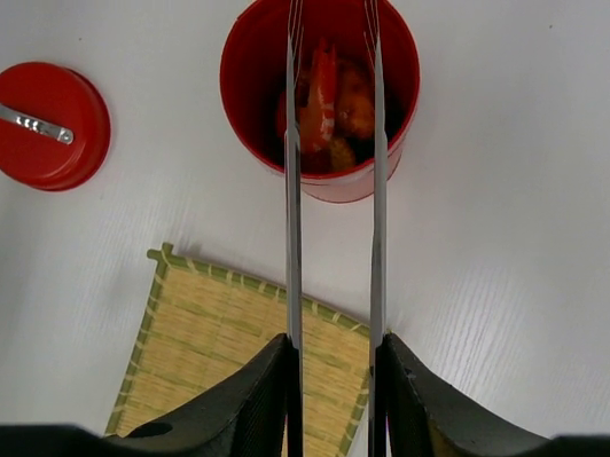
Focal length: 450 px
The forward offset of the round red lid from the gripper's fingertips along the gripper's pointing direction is 26.6 cm.
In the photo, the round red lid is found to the left of the gripper.
